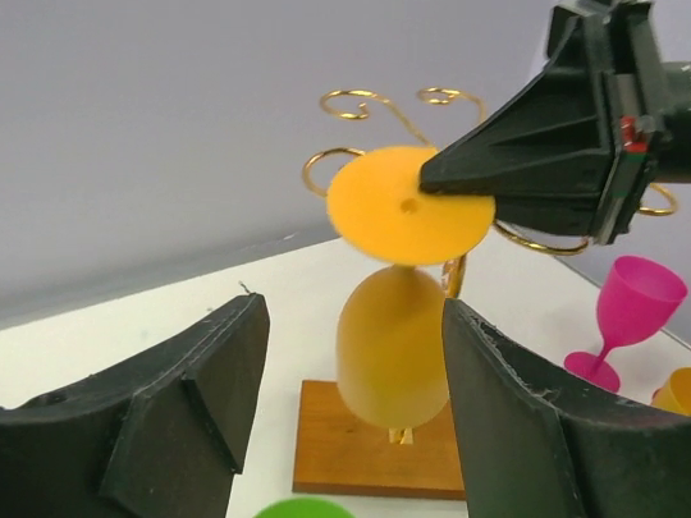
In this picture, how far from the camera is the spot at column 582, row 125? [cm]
21.0 cm.
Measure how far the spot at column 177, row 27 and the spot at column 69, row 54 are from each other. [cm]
10.9 cm.
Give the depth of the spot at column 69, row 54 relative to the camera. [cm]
49.4 cm.
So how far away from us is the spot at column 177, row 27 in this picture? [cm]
53.2 cm.
